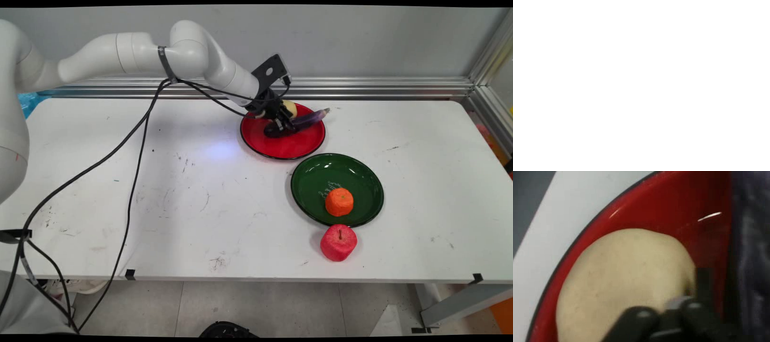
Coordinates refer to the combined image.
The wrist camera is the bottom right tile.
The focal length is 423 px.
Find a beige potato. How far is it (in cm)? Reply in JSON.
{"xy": [624, 288], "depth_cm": 18.7}
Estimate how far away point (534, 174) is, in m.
0.317
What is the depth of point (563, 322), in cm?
19.3
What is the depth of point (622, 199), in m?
0.241
